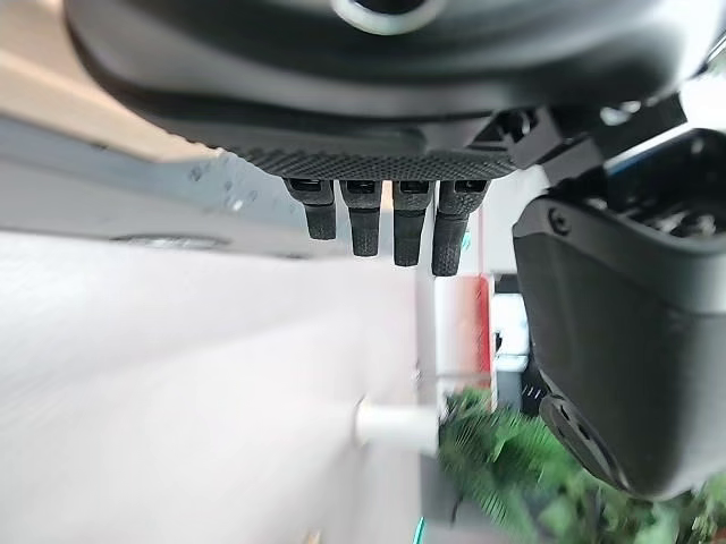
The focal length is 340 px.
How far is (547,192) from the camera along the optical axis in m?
0.06

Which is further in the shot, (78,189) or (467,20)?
(78,189)

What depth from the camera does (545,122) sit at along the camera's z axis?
5.2 centimetres

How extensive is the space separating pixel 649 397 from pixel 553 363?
0.067ft

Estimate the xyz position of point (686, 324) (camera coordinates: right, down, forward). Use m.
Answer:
(0.046, 0.007, 0.052)

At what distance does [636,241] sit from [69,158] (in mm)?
344

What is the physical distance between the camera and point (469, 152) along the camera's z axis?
2.71 inches

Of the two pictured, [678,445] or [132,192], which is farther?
[132,192]

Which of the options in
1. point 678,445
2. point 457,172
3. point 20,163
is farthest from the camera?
point 20,163

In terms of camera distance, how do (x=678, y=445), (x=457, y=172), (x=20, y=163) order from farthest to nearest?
1. (x=20, y=163)
2. (x=457, y=172)
3. (x=678, y=445)

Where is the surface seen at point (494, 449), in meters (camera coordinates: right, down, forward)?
(0.450, 0.669, 1.371)

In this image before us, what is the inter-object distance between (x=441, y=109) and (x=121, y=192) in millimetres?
363

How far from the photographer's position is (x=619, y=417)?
71 mm

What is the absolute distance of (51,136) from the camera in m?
0.24

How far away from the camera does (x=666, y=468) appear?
64 millimetres

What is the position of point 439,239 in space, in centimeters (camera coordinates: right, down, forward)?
(2.6, -1.9, 15.1)

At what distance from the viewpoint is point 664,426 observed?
62mm

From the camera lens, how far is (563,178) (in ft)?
0.19

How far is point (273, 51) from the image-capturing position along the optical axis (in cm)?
4.6

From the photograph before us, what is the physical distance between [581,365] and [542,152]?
0.04 meters

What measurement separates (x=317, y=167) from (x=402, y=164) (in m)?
0.02

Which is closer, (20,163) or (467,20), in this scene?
(467,20)
